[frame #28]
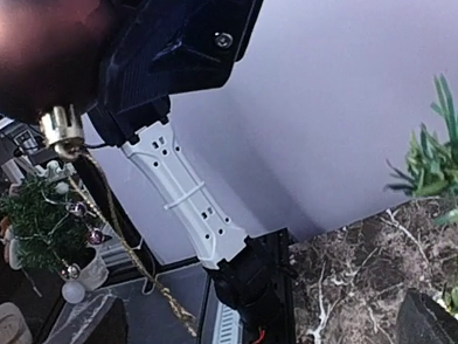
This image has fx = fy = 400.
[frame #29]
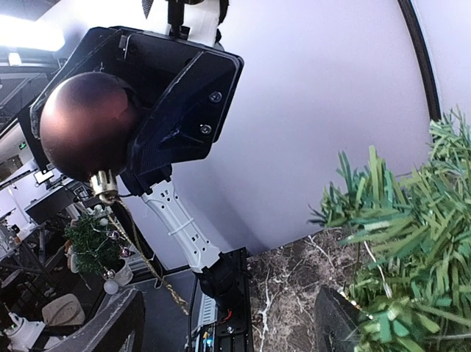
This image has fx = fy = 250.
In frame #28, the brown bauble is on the left.
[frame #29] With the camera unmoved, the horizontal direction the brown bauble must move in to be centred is right.
